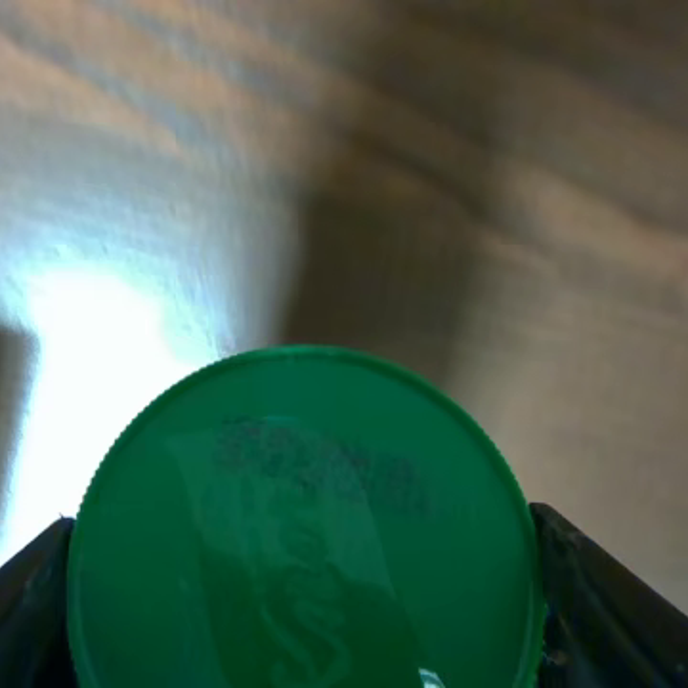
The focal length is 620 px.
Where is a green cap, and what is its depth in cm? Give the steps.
Location: (304, 543)
Opposite edges: (77, 516), (528, 516)
Apparent span = 528 - 77 = 451 px
Actual span ~ 6.0 cm
Depth = focal length * actual span / apparent span = 620 * 6.0 / 451 = 8.2 cm
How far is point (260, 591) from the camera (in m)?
0.076
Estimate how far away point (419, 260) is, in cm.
17.7
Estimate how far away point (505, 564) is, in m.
0.080
